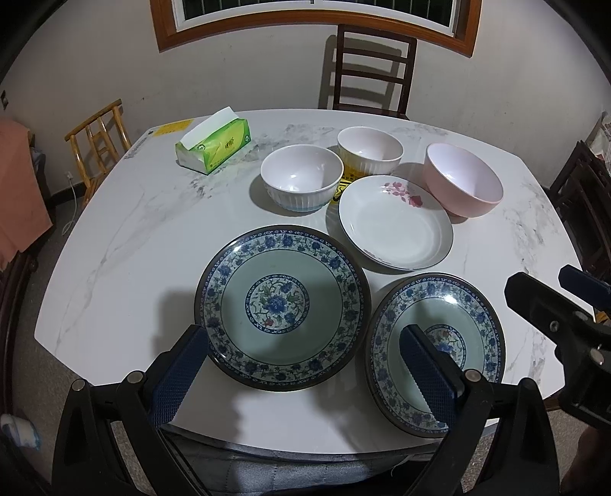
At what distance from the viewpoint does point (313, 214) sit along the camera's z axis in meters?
0.340

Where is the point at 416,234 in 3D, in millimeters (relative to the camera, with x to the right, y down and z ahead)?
(166, -36, 318)

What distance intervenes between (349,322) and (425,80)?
4.150ft

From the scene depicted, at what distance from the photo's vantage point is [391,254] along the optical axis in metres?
0.301

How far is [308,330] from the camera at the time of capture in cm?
24.8

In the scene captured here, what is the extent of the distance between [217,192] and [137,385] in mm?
365

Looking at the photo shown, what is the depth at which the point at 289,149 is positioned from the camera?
33.5 centimetres

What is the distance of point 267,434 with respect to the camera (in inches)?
7.56

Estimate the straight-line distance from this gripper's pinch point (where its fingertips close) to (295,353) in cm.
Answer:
12.2

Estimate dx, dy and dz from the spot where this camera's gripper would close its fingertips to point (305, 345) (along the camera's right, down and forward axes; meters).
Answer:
(0.002, 0.057, 0.109)

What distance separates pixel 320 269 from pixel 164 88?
130.3 cm

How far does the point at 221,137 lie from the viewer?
38.0 centimetres

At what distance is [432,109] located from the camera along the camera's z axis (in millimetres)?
945

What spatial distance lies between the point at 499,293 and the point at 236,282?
38.2 centimetres

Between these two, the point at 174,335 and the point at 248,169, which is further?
the point at 248,169

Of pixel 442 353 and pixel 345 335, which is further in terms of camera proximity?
pixel 345 335

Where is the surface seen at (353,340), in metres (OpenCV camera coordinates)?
(0.050, 0.083, 0.228)

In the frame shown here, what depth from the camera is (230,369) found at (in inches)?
8.28

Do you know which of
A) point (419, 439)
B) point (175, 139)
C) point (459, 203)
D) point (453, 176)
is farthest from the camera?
point (175, 139)

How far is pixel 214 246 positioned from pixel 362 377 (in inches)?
10.00

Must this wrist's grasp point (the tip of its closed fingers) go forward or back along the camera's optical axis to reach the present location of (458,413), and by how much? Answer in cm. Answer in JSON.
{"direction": "back", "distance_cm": 7.8}

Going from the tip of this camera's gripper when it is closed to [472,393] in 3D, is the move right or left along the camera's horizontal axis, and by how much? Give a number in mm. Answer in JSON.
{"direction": "right", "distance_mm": 56}

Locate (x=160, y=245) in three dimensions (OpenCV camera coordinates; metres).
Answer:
(-0.224, -0.022, 0.317)

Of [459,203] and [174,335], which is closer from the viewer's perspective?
[174,335]

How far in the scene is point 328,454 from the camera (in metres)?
0.180

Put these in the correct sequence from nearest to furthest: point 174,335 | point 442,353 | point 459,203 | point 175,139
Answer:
point 442,353, point 174,335, point 459,203, point 175,139

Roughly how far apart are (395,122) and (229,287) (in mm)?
581
